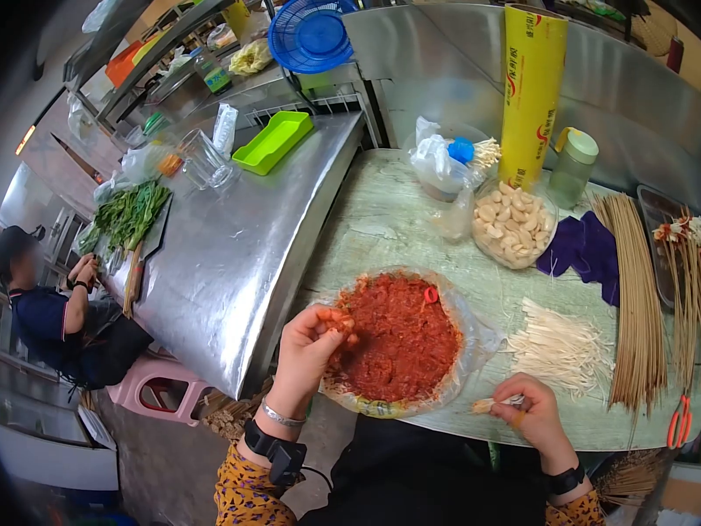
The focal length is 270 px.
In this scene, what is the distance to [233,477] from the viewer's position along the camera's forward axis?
0.235 m

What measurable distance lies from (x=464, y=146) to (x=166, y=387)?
1.688 metres

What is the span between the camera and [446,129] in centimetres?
48.4

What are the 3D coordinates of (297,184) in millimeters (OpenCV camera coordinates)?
(-100, -147, 481)

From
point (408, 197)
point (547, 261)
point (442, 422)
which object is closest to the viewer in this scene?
point (442, 422)

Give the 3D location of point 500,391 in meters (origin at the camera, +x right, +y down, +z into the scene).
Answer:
(0.196, 0.168, 0.285)

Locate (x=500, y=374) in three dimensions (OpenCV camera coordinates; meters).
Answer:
(0.224, 0.167, 0.335)

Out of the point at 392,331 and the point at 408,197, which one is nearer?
the point at 392,331

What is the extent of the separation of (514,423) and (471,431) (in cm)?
8.0

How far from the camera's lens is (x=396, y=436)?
0.394 metres

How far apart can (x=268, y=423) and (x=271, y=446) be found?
0.105 ft

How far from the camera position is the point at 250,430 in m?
0.273

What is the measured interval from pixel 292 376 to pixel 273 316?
0.419 feet

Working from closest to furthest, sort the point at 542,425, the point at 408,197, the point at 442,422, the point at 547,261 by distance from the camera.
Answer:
the point at 542,425 → the point at 442,422 → the point at 547,261 → the point at 408,197

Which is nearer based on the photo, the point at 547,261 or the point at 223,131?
the point at 547,261

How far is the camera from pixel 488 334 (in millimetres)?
357

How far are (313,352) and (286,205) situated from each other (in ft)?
0.887

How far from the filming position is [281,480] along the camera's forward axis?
9.04 inches

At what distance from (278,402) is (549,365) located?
0.381 metres

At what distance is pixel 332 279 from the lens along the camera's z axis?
491mm

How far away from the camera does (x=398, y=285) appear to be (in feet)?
1.253

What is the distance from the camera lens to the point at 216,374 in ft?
1.123
